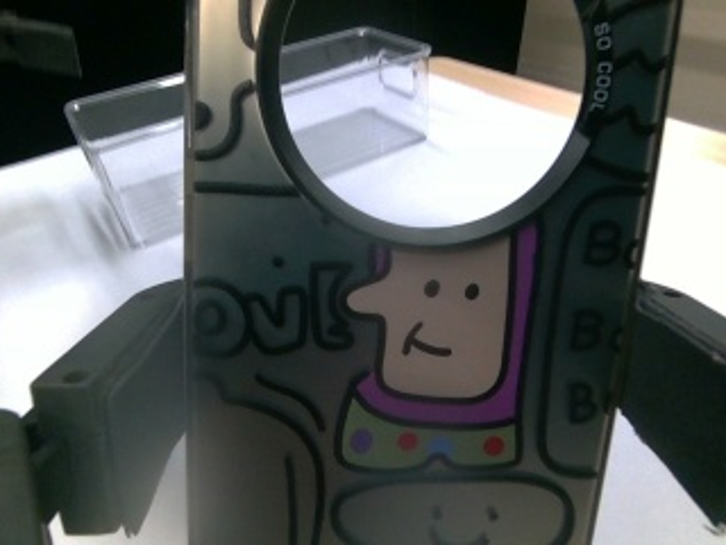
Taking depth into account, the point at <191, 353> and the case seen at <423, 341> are 4cm apart.
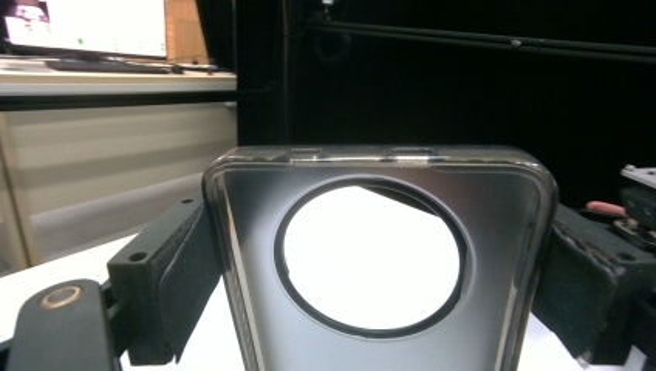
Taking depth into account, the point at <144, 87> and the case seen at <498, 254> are 130cm apart.
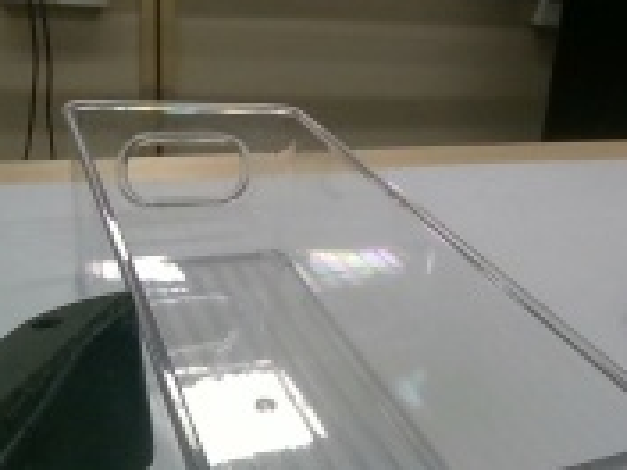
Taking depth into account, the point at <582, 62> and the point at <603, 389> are 151cm apart.
